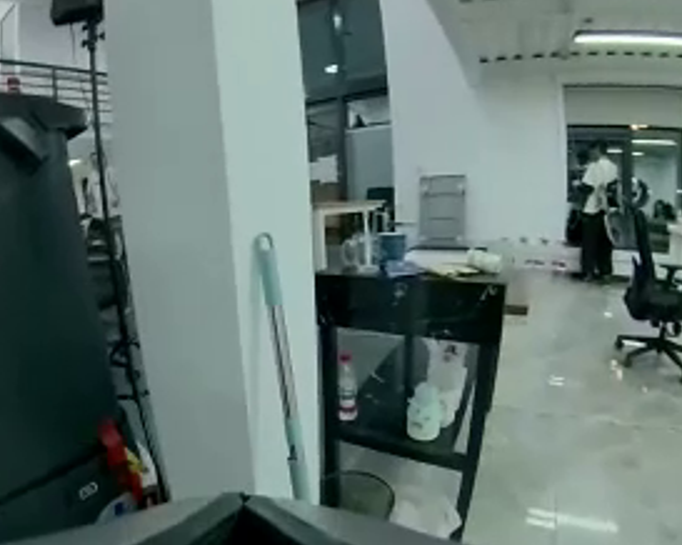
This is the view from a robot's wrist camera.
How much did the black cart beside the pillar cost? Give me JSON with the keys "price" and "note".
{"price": null, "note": "The photo doesn't show what the cart cost, so I can't tell."}
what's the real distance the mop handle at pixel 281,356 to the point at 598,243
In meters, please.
about 5.31 meters
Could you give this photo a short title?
A quiet corner of a busy workspace
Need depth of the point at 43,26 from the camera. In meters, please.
about 4.46 meters
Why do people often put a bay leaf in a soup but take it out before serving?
It adds flavour as it simmers, but it stays tough and unpleasant to chew.
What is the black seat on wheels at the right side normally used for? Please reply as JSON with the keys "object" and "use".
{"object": "office chair", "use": "sitting on, usually while working at a desk"}
